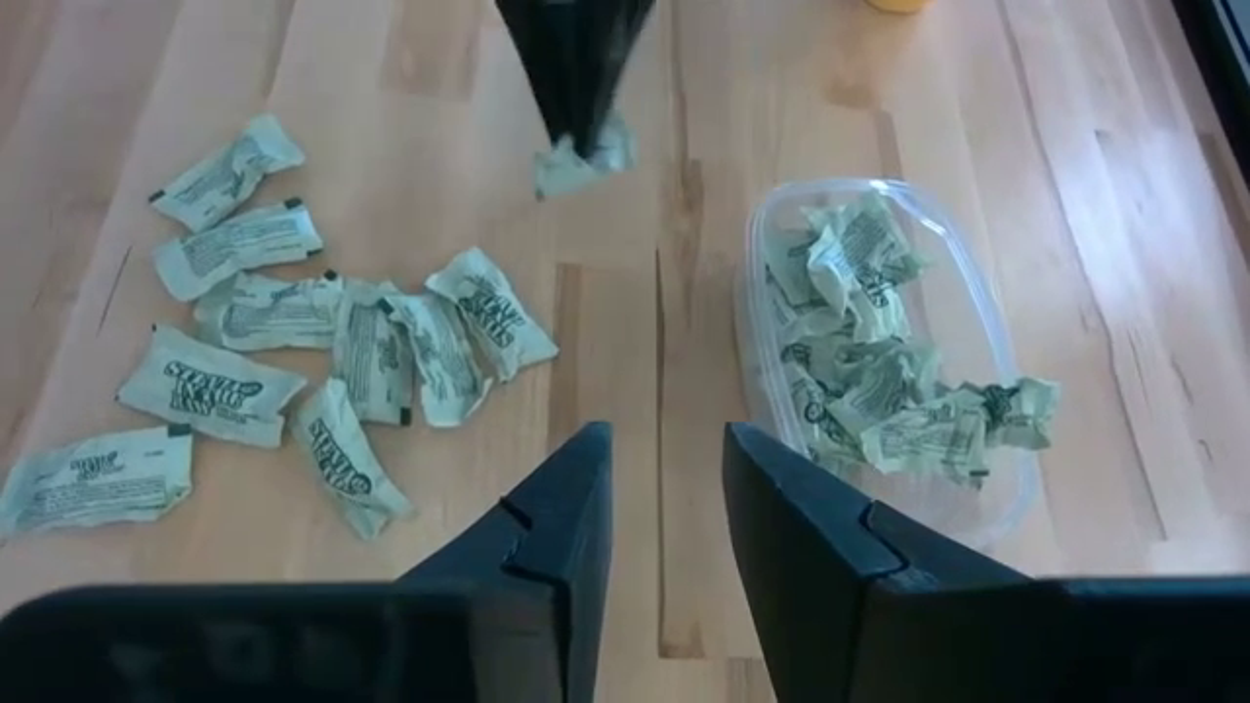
Q1. What does the green-and-white Stevia packet near (206,389) measure across?
A1. 2.8 cm

Q2. Find the depth of the green-and-white Stevia packet near (206,389).
A2. 22.1 cm

Q3. How long is the green-and-white Stevia packet near (206,389)?
A3. 5.4 cm

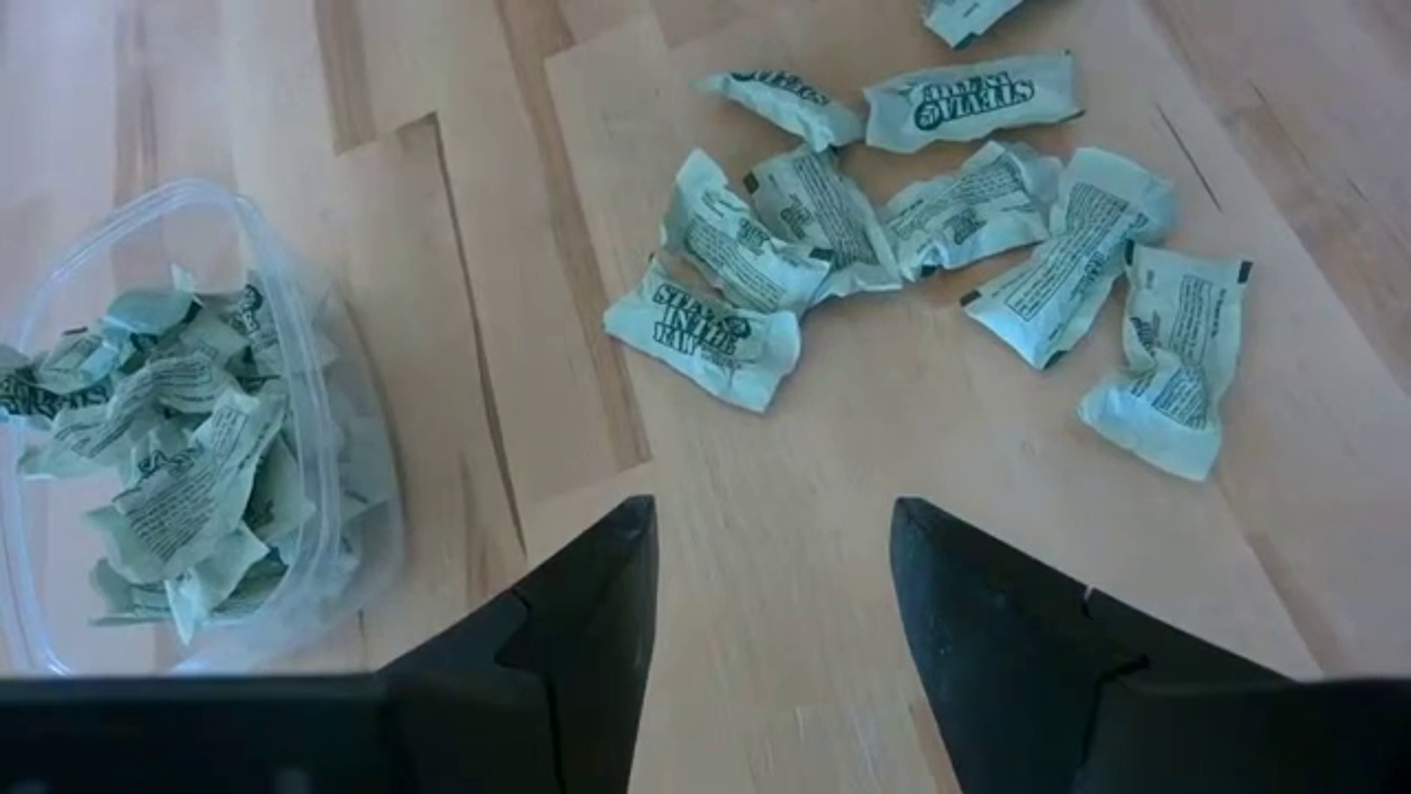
Q4. Find the depth of the green-and-white Stevia packet near (953,102).
A4. 20.3 cm

